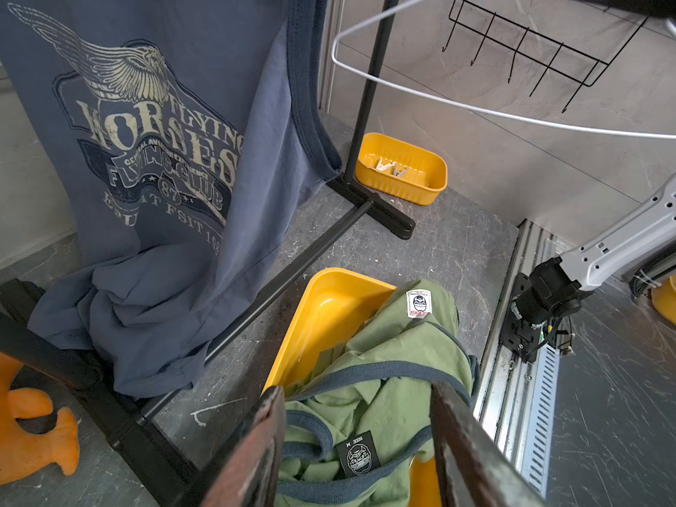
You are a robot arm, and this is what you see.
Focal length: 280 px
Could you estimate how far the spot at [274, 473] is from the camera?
That's 8.8 centimeters.
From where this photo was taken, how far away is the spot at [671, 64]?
Looks like 46.9 centimeters.
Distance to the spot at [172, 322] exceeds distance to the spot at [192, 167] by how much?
6.3 centimeters behind.
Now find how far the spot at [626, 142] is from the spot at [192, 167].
Best guess: 83.8 centimeters.
